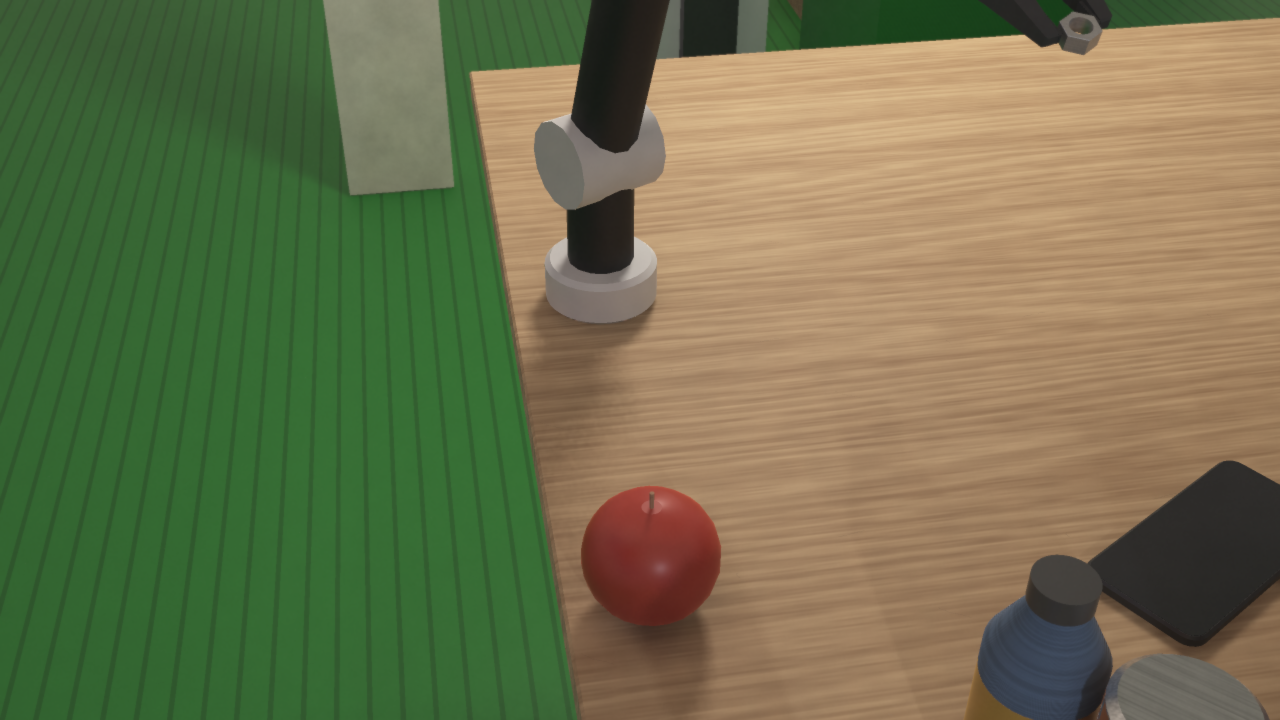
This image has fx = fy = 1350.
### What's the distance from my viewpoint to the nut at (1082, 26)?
It's roughly 586 millimetres from the lens.

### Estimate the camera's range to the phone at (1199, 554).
Maybe 789 millimetres.

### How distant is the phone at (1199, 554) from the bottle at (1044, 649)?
About 258 millimetres apart.

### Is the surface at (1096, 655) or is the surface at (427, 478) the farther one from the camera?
The surface at (427, 478) lies farther out.

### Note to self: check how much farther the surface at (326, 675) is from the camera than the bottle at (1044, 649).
The surface at (326, 675) is farther by 1062 millimetres.

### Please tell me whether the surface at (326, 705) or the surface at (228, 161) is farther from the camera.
That's the surface at (228, 161).

